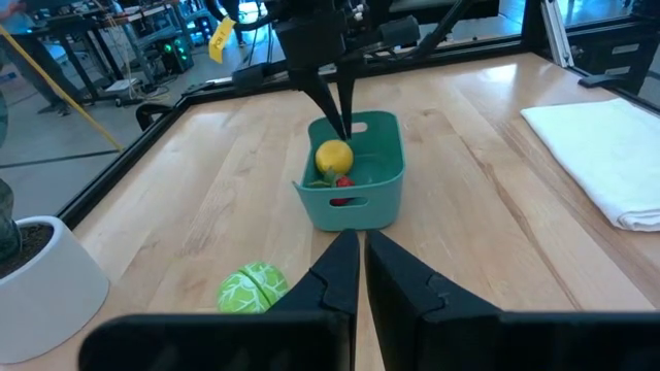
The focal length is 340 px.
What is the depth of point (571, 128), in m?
0.396
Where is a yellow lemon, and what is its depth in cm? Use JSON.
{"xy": [333, 154], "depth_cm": 37.7}
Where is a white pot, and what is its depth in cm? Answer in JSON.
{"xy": [54, 293], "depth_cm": 25.6}
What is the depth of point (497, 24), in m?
0.845
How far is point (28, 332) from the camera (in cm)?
25.0
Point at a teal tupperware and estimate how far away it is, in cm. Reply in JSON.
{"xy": [369, 211], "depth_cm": 29.7}
